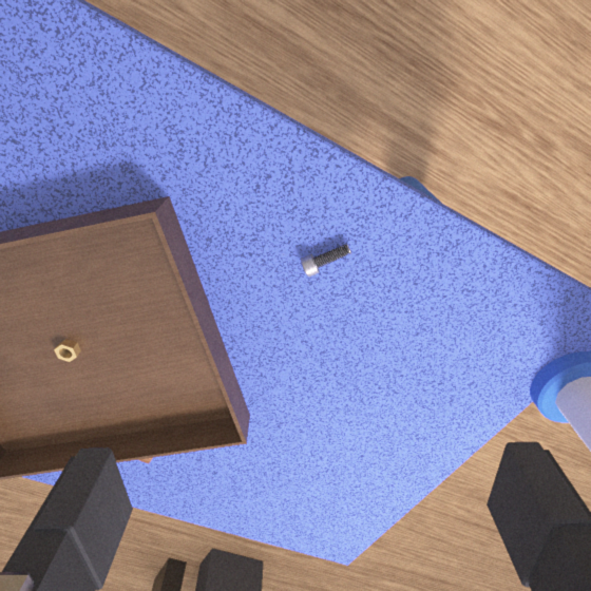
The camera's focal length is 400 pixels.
farther from camera: the tray at pixel (120,339) than the bolt at pixel (323,259)? Return JSON. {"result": true}
Now determine: the nut at pixel (64,353) or point (323,552), which is farther from the camera? Return JSON. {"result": "point (323,552)"}
Checking: how far is point (518,285) from my camera right now in centimetres? Return JSON. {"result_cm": 38.4}
camera to point (582,116) distance pls
(Unit: centimetres) Return JSON. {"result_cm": 100.3}
What's the camera depth reading for point (50,394) in centimetres? Return JSON. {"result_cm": 44.6}
